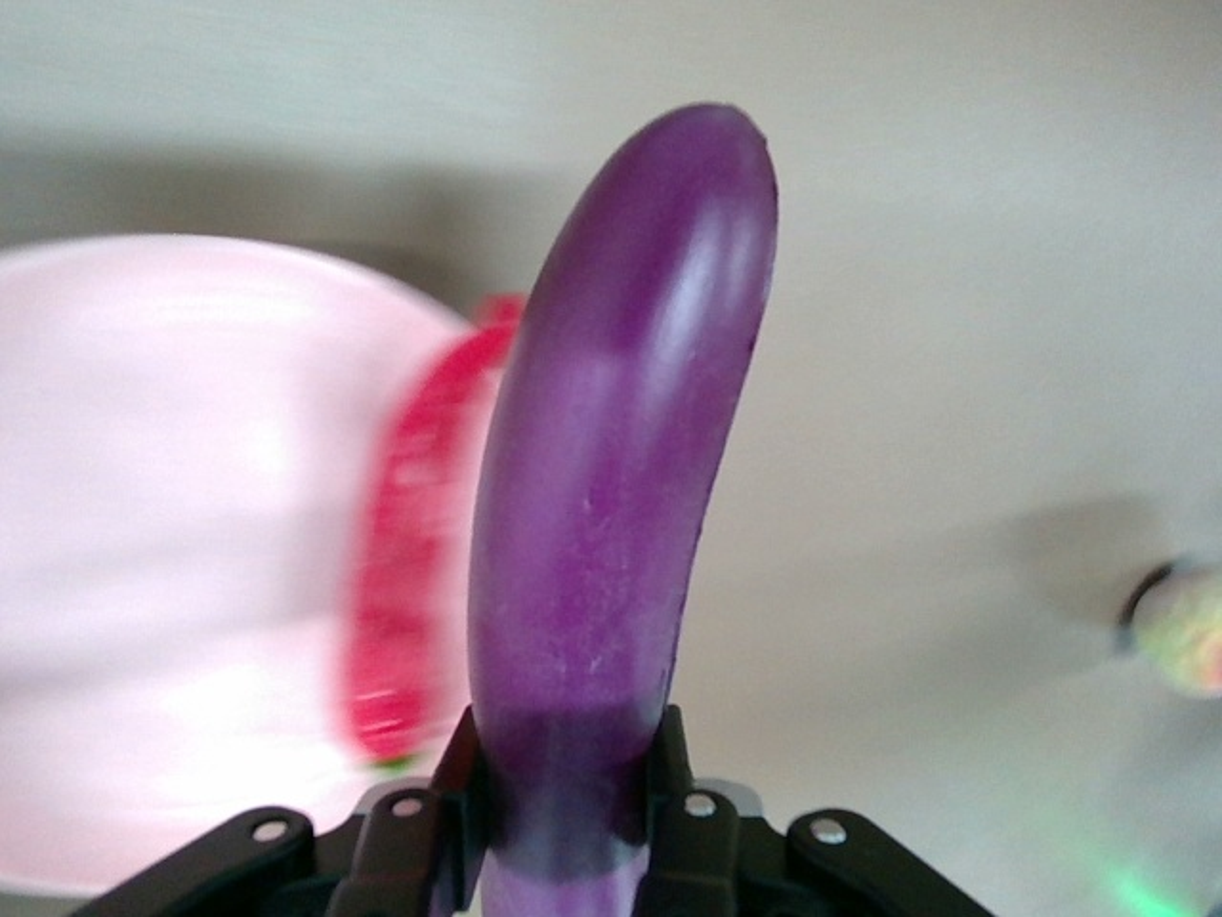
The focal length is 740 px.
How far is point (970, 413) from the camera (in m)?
0.344
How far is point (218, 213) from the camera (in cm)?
19.4
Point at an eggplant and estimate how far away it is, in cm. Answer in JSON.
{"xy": [631, 354], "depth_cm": 10.5}
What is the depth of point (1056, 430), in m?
0.376
